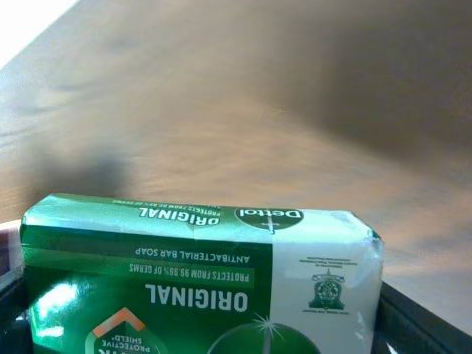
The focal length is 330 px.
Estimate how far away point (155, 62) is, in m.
0.31
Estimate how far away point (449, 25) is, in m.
0.17
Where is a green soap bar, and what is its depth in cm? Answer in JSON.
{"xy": [204, 274], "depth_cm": 7.2}
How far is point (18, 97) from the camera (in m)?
0.47
